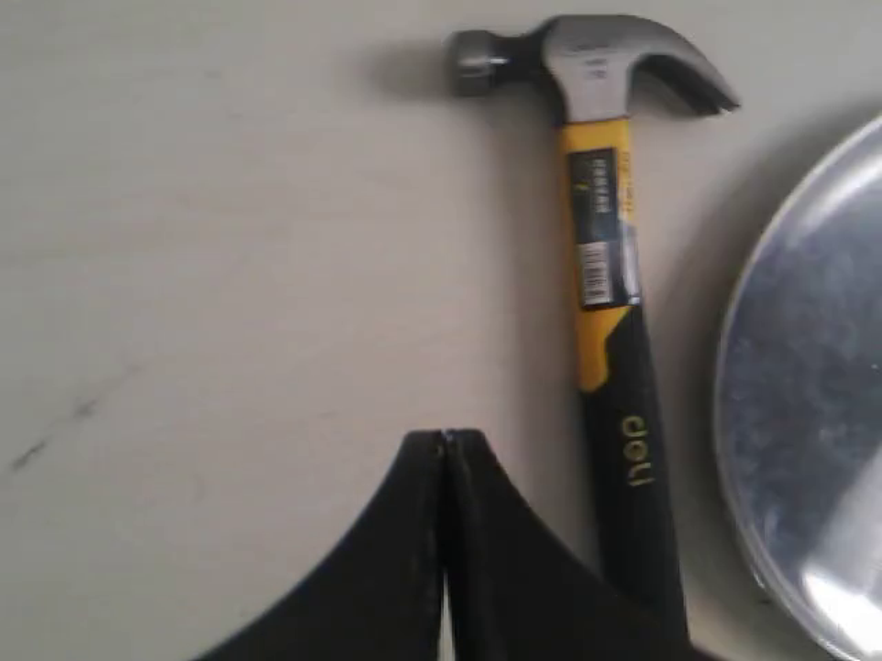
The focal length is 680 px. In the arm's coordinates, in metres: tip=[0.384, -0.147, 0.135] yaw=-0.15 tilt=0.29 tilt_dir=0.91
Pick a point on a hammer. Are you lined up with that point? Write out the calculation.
Hammer: pixel (613, 276)
Spot straight below the gripper: (387, 336)
Offset right in the image ≈ 0.083 m
Offset up in the image ≈ 0.026 m
Image right, in the arm's axes = (cos(yaw), sin(yaw)) = (cos(-0.15), sin(-0.15)) = (0.989, -0.149)
Image up, in the arm's axes = (-sin(yaw), cos(yaw)) = (0.149, 0.989)
Move = offset right × image right + offset up × image up = 0.083 × (0.989, -0.149) + 0.026 × (0.149, 0.989) = (0.086, 0.013) m
Goal = tip + move = (0.384, -0.147) + (0.086, 0.013) = (0.470, -0.134) m
Distance to move = √(0.086² + 0.013²) = 0.087 m
Lined up (within 0.02 m)? 0.087 ≥ 0.02, so no
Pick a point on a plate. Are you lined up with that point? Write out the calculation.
Plate: pixel (813, 415)
Spot straight below the gripper: (387, 336)
Offset right in the image ≈ 0.183 m
Offset up in the image ≈ -0.037 m
Image right, in the arm's axes = (cos(yaw), sin(yaw)) = (cos(-0.15), sin(-0.15)) = (0.989, -0.149)
Image up, in the arm's axes = (-sin(yaw), cos(yaw)) = (0.149, 0.989)
Move = offset right × image right + offset up × image up = 0.183 × (0.989, -0.149) + (-0.037) × (0.149, 0.989) = (0.175, -0.064) m
Goal = tip + move = (0.384, -0.147) + (0.175, -0.064) = (0.559, -0.211) m
Distance to move = √(0.175² + (-0.064)²) = 0.186 m
Lined up (within 0.02 m)? 0.186 ≥ 0.02, so no
